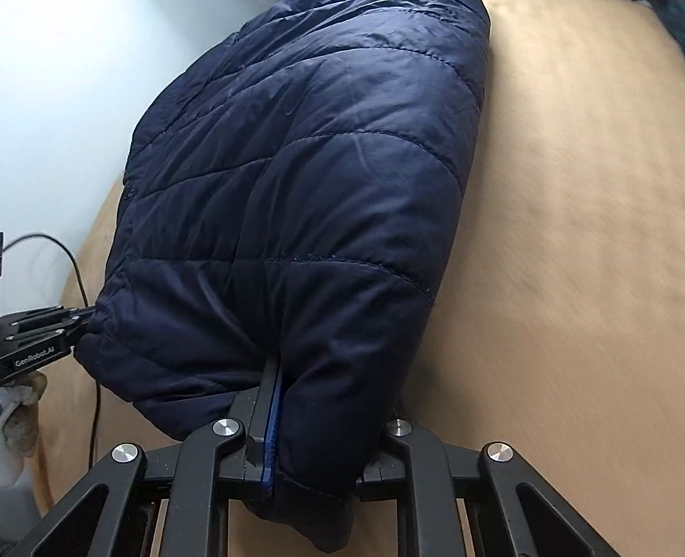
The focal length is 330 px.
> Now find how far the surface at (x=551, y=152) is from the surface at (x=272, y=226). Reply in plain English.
That's roughly 0.159 m.
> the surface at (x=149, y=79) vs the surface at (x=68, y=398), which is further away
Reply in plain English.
The surface at (x=149, y=79) is more distant.
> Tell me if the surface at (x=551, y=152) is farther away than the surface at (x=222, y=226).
yes
